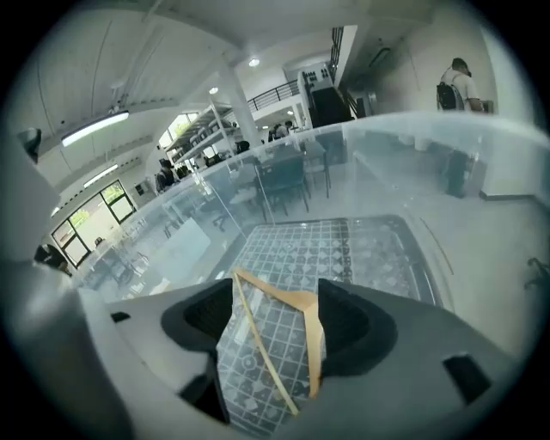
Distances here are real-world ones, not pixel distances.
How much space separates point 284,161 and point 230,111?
8.993ft

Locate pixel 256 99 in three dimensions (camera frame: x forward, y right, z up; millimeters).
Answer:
(5807, -1050, 6763)

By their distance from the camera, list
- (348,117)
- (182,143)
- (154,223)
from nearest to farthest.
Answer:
(154,223) → (182,143) → (348,117)

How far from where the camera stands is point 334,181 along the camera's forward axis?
0.371 m

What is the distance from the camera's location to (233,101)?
1.780 meters

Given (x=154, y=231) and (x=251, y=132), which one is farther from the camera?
(x=251, y=132)

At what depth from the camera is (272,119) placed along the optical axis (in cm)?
713.4

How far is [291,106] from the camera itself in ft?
18.543

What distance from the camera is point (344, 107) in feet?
11.702

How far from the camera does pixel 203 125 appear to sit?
2.087 m

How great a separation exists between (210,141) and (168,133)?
5759 millimetres

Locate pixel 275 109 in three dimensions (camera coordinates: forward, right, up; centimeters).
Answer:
(593.7, 2.4, 600.0)

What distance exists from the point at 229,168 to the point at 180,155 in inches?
119.23

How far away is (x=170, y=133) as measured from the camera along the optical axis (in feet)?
16.009

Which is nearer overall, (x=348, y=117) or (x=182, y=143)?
(x=182, y=143)

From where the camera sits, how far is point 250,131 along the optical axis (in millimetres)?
2068

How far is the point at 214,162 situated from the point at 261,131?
8.271 m

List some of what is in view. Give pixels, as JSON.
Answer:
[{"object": "hanger", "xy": [316, 346]}, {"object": "container wall", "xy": [412, 149]}]
